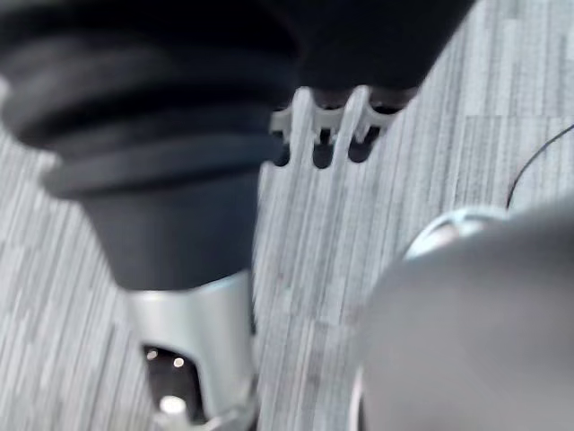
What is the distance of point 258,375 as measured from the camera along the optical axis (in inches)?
23.74

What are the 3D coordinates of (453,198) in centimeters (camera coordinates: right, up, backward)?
(33.3, 5.2, -51.7)

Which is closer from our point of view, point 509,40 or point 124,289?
point 124,289

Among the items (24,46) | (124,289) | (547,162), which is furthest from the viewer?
(547,162)

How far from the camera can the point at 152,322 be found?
92 millimetres

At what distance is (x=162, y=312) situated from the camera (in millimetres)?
90

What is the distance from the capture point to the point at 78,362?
2.507ft

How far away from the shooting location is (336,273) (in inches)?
22.79

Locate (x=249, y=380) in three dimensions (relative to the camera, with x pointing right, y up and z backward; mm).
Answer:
(-11, -59, -103)

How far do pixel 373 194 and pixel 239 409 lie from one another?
545 millimetres

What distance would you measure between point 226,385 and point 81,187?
8.0cm

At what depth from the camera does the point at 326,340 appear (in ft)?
1.835

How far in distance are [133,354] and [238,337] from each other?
0.768 m

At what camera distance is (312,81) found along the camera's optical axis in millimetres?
76

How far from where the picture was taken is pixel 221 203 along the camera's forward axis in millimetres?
73

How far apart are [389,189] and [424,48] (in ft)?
1.766

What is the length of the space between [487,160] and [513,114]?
100 millimetres

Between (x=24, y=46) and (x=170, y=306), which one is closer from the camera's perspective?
(x=24, y=46)

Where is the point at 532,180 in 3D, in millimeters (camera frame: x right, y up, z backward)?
(444, 81, -469)

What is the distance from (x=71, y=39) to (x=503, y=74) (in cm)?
73.0

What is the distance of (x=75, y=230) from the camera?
0.860 m

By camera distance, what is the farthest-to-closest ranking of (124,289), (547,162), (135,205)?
(547,162) → (124,289) → (135,205)

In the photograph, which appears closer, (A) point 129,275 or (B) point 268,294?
(A) point 129,275
